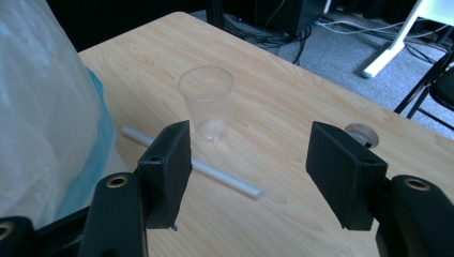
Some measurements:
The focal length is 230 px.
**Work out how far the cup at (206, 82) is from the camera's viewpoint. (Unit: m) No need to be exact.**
Looks like 0.33 m.

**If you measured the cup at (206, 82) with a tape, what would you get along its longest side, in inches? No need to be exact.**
4 in, roughly.

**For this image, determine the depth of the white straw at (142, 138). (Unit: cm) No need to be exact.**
Close to 36 cm.

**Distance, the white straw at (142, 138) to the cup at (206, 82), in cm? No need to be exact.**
Straight line: 13 cm.

